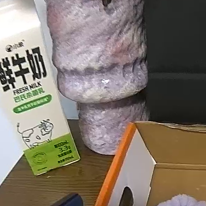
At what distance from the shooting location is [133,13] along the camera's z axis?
0.957 ft

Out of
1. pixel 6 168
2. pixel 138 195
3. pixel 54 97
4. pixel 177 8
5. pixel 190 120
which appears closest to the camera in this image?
pixel 177 8

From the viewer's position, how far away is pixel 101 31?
0.289 metres

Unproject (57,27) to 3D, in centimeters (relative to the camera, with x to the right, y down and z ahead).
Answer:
(-5.5, -8.6, 30.4)

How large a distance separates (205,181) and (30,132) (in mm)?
233

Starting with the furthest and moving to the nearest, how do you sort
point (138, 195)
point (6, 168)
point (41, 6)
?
point (6, 168), point (41, 6), point (138, 195)

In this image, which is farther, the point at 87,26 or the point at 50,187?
the point at 50,187

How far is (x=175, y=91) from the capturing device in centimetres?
30.0

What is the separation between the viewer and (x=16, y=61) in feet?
1.006

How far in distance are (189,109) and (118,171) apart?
0.376 ft

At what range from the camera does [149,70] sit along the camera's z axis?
0.989 feet

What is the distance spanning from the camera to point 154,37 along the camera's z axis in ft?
0.925

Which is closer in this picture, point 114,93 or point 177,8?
point 177,8

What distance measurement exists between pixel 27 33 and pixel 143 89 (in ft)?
0.529

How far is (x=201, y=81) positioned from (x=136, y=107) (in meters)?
0.100

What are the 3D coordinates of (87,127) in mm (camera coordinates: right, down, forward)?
(-21, 34, 379)

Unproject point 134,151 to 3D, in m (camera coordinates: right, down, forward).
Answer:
(0.035, 0.055, 0.300)

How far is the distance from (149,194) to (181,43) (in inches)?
7.02

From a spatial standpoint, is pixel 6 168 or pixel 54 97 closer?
pixel 54 97

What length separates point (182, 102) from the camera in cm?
30.2

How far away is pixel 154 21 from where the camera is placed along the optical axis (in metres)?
0.274

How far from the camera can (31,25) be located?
0.982 feet

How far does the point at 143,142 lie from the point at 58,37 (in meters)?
0.163
